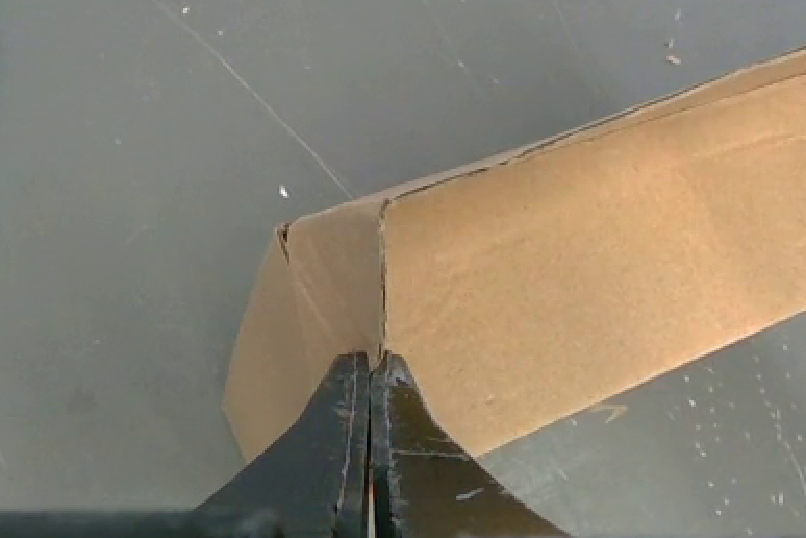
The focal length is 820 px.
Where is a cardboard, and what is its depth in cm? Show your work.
Position in the image: (552, 274)
Opposite edges: (600, 123), (682, 364)
Apparent size = sqrt((682 - 600)^2 + (364 - 123)^2) = 255 px
Physical size ≈ 6.1 cm
Depth = focal length * physical size / apparent size = 820 * 6.1 / 255 = 19.6 cm
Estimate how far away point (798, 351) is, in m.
0.415
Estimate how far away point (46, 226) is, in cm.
34.9
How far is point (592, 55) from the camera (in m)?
0.449
